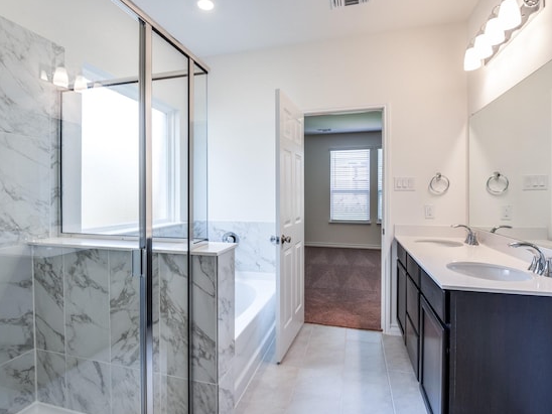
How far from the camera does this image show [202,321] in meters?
1.56

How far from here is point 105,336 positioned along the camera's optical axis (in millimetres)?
1588

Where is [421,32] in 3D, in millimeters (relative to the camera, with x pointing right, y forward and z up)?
(1231, 2722, 1478)

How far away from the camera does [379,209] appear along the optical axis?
21.5 ft

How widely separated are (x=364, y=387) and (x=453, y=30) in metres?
2.83

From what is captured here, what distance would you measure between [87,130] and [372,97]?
2272 mm

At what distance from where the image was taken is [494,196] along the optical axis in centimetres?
230

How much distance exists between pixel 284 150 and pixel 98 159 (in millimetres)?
1262

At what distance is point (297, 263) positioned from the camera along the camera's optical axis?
278 cm

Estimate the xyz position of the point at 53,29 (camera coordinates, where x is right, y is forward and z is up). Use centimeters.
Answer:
(-126, 174, 100)

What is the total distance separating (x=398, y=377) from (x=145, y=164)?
207 cm

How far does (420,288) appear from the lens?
6.18ft

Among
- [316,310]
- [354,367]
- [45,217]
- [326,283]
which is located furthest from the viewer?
[326,283]

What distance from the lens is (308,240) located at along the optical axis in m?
7.06

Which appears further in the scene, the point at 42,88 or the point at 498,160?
the point at 498,160

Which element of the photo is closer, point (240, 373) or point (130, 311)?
point (130, 311)

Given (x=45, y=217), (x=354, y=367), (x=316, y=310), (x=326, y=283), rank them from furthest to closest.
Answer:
1. (x=326, y=283)
2. (x=316, y=310)
3. (x=354, y=367)
4. (x=45, y=217)

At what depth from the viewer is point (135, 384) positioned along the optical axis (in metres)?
1.50

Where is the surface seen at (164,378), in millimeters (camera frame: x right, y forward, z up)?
(-546, 1535, -838)

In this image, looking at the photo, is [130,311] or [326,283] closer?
[130,311]

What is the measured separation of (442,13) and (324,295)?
118 inches

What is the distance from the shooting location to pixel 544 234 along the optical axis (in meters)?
1.75

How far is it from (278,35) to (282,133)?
1099mm
